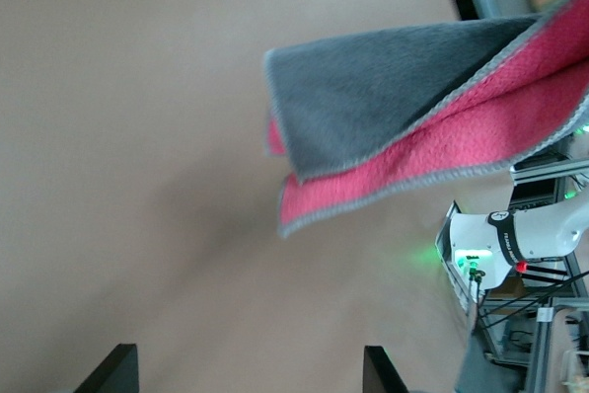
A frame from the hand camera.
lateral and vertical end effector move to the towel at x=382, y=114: Right by 3 in, up by 4 in.
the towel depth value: 9 in.
